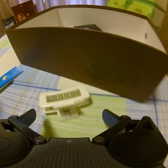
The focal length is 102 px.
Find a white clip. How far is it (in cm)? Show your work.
Pixel: (65, 100)
Edges: (62, 89), (68, 118)
Span in the image = sqrt((68 - 62)**2 + (118 - 89)**2) = 30 px
True span ~ 5.2 cm
Distance from the camera = focal length * true span / span in the image = 102 * 5.2 / 30 = 17.7 cm
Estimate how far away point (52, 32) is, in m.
0.140
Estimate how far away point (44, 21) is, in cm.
29.9
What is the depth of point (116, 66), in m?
0.137
